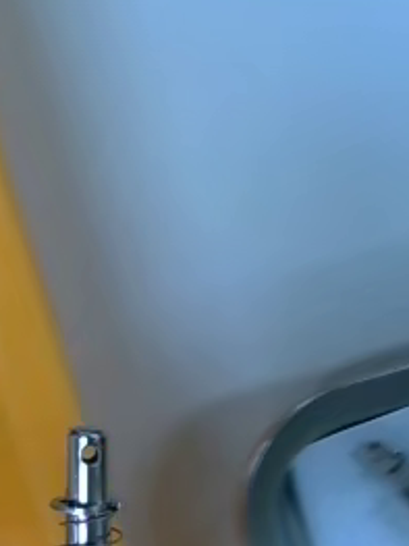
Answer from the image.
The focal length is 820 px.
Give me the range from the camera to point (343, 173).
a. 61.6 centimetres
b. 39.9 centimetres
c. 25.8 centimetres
c. 25.8 centimetres

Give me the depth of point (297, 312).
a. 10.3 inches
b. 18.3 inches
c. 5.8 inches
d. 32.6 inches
a. 10.3 inches

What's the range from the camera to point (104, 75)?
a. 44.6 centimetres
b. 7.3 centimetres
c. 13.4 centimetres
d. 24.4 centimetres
d. 24.4 centimetres

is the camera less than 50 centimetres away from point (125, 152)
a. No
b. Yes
b. Yes

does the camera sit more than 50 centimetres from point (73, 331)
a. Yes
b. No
b. No

